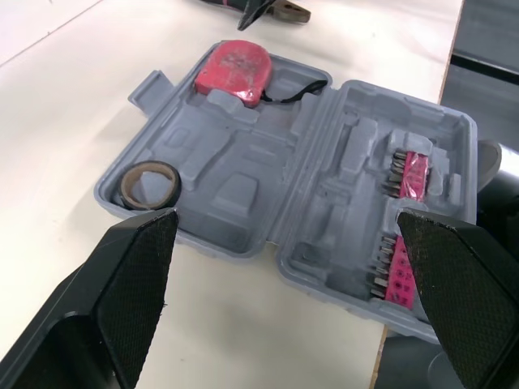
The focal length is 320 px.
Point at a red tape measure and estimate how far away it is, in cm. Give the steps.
Position in the image: (232, 72)
Endpoints: (206, 62), (269, 80)
Apparent span = √((269 - 206)² + (80 - 62)²) = 66 px
True span ≈ 6.1 cm
Depth = focal length × true span / apparent span = 320 × 6.1 / 66 = 29.6 cm
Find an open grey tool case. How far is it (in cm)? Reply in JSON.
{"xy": [243, 175], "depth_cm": 23.7}
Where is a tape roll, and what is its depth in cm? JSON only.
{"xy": [150, 183], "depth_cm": 22.7}
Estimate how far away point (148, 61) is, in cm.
32.4
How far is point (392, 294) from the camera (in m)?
0.187
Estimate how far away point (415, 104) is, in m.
0.276
